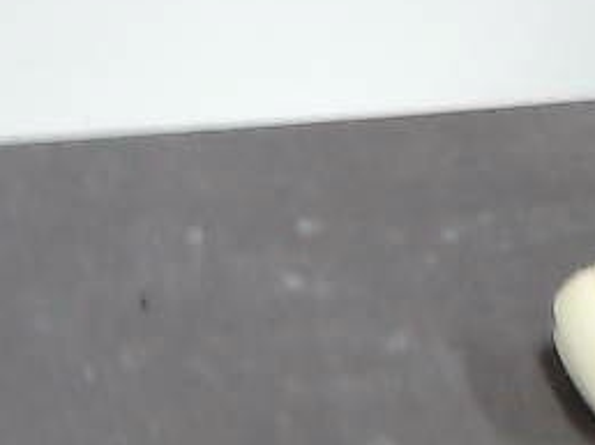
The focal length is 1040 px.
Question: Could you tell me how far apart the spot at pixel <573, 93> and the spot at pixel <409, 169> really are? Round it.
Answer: About 0.17 m.

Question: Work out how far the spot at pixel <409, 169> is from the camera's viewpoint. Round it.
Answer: About 0.66 m.

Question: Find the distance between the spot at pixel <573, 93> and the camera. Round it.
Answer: About 0.76 m.

